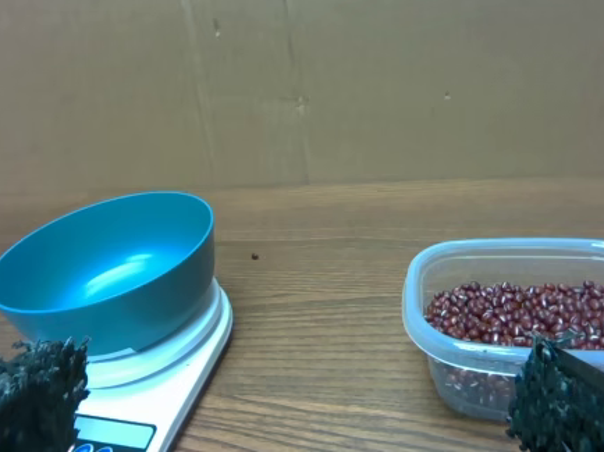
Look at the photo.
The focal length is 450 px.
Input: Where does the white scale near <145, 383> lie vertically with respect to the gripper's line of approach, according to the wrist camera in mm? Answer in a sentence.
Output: Seen from the wrist camera, the white scale sits off the gripper axis vertically, at 175 millimeters down.
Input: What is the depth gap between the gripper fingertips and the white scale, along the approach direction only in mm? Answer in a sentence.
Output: Projected onto the approach axis, the distance from the fingertips to the white scale comes to 158 millimeters.
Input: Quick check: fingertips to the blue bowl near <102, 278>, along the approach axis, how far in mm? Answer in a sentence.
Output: The gripper's remaining advance to be level with the blue bowl near <102, 278> is 264 millimeters.
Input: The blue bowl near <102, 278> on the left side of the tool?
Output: yes
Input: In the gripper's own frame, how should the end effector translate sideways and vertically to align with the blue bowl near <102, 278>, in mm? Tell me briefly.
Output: The gripper should go 185 millimeters left and 161 millimeters down.
